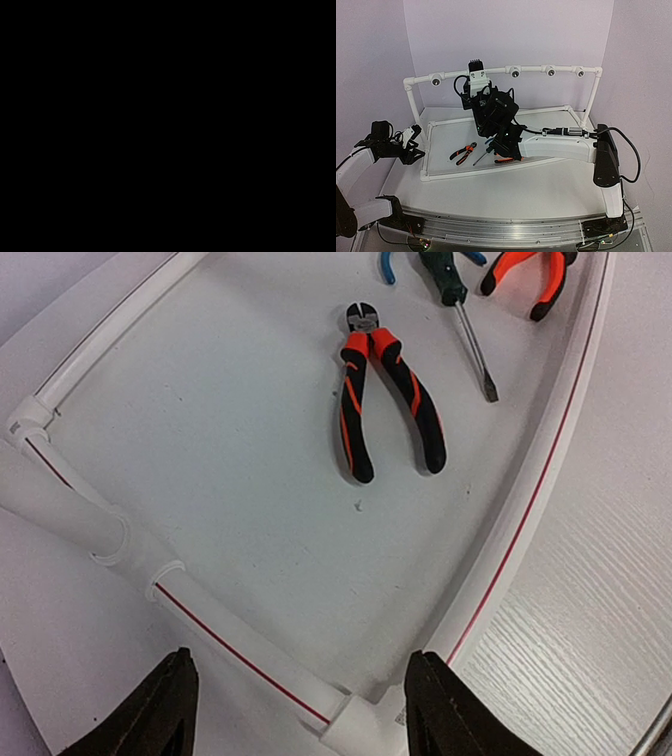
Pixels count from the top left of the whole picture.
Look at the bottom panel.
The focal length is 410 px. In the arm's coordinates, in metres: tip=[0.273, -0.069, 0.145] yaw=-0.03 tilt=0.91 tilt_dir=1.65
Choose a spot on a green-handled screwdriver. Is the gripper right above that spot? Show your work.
Green-handled screwdriver: at (460, 293)
Going straight down, the gripper lands at: (339, 664)
Gap right in the picture ≈ 0.116 m
Gap up in the picture ≈ 0.277 m
Picture right, in the arm's axes = (cos(yaw), sin(yaw)) = (cos(-0.03), sin(-0.03)) = (1.000, -0.030)
Picture up, in the arm's axes = (-sin(yaw), cos(yaw)) = (0.030, 1.000)
Move = gap right × picture right + gap up × picture up = 0.116 × (1.000, -0.030) + 0.277 × (0.030, 1.000) = (0.124, 0.274) m
New position = tip + move = (0.273, -0.069) + (0.124, 0.274) = (0.397, 0.205) m
Length of the move = √(0.124² + 0.274²) = 0.301 m
Lined up (within 0.02 m)? 0.301 ≥ 0.02, so no
